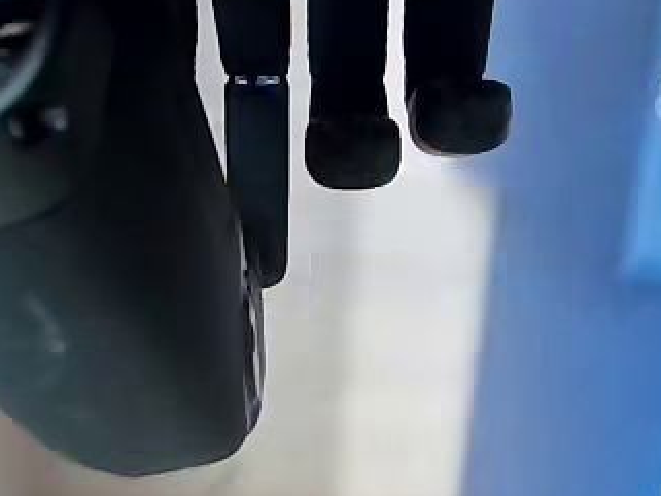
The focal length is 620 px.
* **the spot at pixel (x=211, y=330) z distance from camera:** 3.5 inches
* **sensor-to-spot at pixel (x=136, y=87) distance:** 2.5 inches
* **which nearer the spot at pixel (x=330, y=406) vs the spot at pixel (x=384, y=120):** The spot at pixel (x=384, y=120)
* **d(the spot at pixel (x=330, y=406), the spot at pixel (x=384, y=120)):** 16.4 inches
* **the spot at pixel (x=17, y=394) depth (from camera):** 3.1 inches
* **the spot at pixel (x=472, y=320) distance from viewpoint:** 20.0 inches
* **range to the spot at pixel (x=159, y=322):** 3.1 inches
